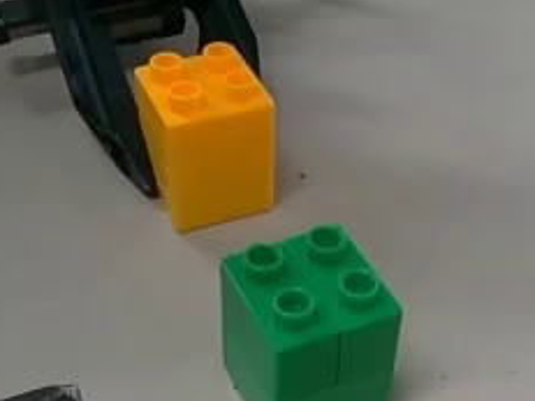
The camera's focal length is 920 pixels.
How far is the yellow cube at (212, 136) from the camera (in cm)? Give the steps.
Physical size ≈ 4.5 cm
Endpoints: (193, 58), (233, 218)
Size in pixels = √((233 - 193)² + (218 - 58)²) = 165 px
Distance from the camera = focal length · physical size / size in pixels = 920 · 4.5 / 165 = 25.1 cm
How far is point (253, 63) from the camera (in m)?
0.292
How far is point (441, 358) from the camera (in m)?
0.232
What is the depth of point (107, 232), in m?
0.258
